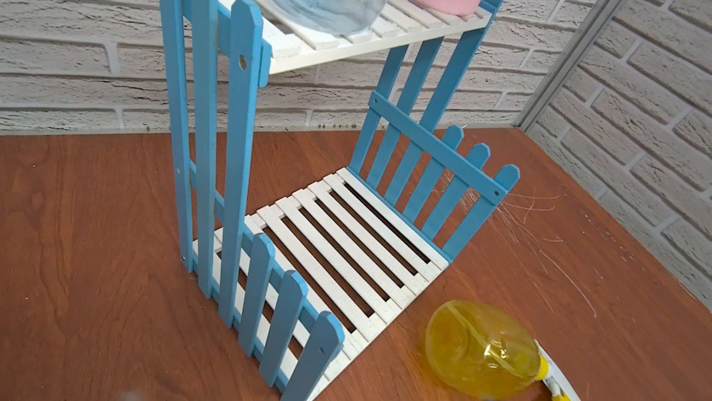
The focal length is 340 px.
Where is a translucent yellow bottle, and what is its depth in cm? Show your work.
Position in the image: (482, 350)
Edge pixels: (463, 391), (505, 313)
Apparent span = √((505 − 463)² + (391 − 313)²) = 89 px
True span ≈ 8.6 cm
Depth = focal length × true span ÷ apparent span = 340 × 8.6 ÷ 89 = 32.9 cm
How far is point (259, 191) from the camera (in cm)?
50.8
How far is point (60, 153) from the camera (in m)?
0.47
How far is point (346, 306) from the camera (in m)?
0.40
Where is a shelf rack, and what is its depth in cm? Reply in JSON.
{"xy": [383, 257], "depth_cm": 46.3}
